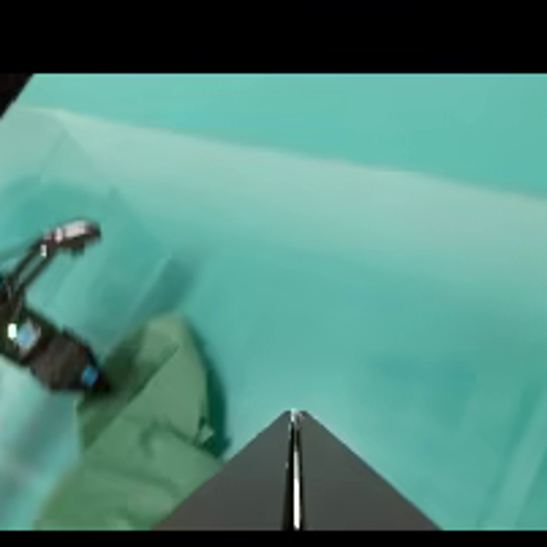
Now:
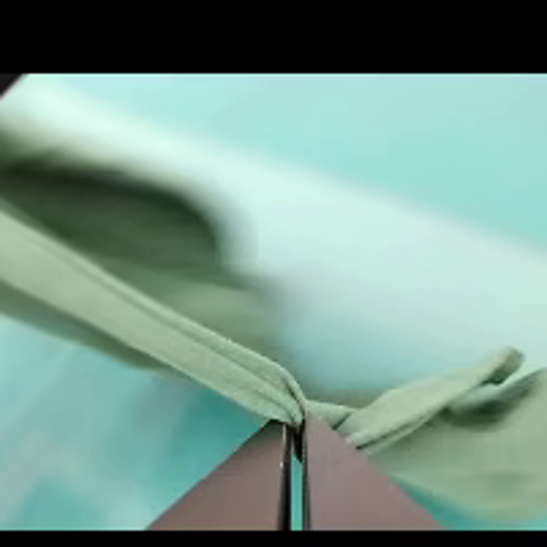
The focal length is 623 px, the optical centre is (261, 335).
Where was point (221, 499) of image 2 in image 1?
on the gripper
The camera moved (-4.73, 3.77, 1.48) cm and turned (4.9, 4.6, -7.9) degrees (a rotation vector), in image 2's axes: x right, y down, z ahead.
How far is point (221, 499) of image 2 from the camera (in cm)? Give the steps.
Same point in image 1: it moves with the camera, so can't triangulate
Depth: about 11.4 cm
